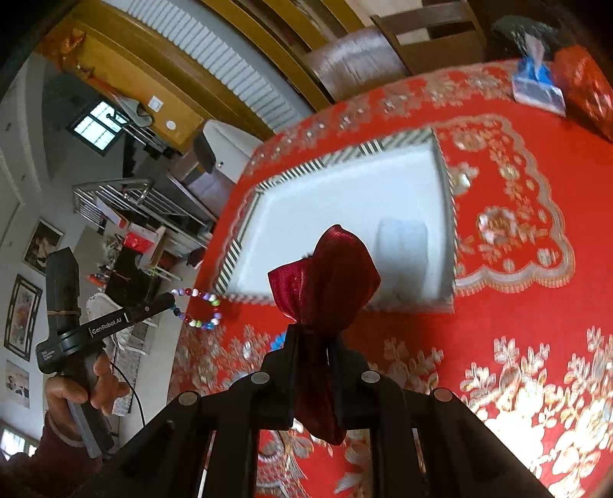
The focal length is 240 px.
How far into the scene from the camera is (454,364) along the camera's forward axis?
16.1 centimetres

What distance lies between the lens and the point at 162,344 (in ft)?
7.273

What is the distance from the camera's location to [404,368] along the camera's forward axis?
186mm

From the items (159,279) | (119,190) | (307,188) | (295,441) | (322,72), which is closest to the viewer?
(295,441)

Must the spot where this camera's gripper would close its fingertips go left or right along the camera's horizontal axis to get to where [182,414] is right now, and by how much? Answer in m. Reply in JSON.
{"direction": "left", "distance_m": 0.041}

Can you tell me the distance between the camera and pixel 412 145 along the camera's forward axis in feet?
0.879

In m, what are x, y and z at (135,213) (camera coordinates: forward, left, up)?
(2.263, 2.135, 0.724)

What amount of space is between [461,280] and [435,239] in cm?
5.2

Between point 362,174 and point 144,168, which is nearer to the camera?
point 362,174

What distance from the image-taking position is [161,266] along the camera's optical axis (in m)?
2.685

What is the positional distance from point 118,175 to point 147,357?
3.190 m

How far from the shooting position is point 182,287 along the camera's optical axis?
2.442m

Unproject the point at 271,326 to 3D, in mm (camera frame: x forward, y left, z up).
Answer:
(302, 49, -72)

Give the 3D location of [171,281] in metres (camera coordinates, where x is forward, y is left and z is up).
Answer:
(2.763, 1.825, -0.122)

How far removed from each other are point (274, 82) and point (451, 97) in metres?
0.936

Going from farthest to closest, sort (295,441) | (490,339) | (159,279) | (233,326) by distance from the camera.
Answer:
(159,279)
(233,326)
(295,441)
(490,339)

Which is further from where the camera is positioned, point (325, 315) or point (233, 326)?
point (233, 326)

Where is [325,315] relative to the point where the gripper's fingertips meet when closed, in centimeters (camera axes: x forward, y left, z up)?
(-2.0, -0.6, 1.6)

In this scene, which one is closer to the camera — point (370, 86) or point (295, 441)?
point (295, 441)

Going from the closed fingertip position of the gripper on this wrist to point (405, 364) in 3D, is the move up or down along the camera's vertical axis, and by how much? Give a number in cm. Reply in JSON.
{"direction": "down", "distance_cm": 4.6}

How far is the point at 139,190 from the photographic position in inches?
68.08

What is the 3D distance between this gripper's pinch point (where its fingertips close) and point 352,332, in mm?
115

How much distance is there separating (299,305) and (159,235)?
2.752 metres

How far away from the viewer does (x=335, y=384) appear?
78 mm

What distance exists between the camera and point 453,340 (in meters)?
0.170

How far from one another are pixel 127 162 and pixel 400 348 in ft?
15.353

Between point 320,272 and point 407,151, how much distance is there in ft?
0.886
